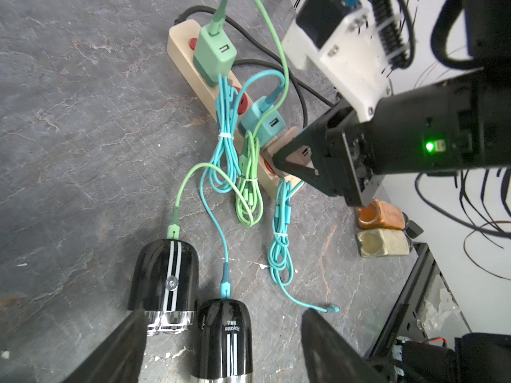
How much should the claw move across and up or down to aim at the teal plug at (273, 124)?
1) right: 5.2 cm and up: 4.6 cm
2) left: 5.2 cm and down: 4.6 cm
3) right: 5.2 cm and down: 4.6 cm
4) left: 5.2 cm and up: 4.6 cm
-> 1) right: 5.2 cm and up: 4.6 cm
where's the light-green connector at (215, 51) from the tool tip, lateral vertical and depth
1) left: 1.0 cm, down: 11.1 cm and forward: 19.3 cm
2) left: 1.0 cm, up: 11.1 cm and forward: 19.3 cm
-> 2) left: 1.0 cm, up: 11.1 cm and forward: 19.3 cm
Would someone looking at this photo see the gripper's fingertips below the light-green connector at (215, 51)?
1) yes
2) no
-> 1) yes
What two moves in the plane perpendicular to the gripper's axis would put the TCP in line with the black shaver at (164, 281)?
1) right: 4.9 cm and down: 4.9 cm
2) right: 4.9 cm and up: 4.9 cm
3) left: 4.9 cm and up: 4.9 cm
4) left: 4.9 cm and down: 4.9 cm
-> 4) left: 4.9 cm and down: 4.9 cm
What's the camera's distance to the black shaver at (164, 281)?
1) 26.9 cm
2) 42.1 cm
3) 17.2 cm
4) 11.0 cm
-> 3) 17.2 cm
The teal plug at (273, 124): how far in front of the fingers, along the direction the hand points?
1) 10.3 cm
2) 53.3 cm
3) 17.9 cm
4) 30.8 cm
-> 3) 17.9 cm
